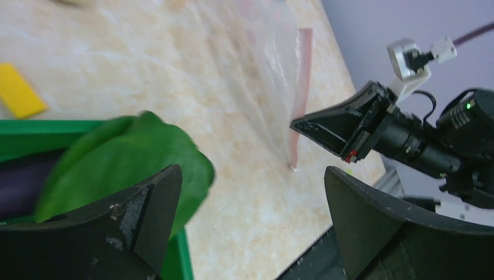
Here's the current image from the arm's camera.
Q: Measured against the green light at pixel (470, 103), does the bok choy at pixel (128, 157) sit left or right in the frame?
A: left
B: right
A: A
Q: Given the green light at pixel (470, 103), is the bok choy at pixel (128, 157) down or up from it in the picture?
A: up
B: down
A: B
